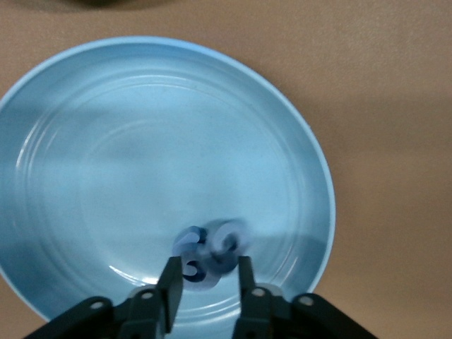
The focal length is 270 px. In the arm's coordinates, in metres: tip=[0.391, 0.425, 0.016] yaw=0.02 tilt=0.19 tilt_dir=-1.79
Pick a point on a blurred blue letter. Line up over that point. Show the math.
Blurred blue letter: at (212, 251)
Where the gripper would land: (209, 270)
Offset right in the picture: about 0.001 m
Offset up in the picture: about 0.009 m
Picture right, in the arm's axes = (cos(yaw), sin(yaw)) = (cos(0.02), sin(0.02)) = (1.000, 0.020)
Picture up, in the arm's axes = (-sin(yaw), cos(yaw)) = (-0.020, 1.000)
Move = offset right * picture right + offset up * picture up = 0.001 * (1.000, 0.020) + 0.009 * (-0.020, 1.000) = (0.001, 0.009) m
Target = tip + move = (0.391, 0.425) + (0.001, 0.009) = (0.392, 0.434) m
Distance to move = sqrt(0.001^2 + 0.009^2) = 0.009 m
Lined up before the move (within 0.02 m)? 0.009 < 0.02, so yes
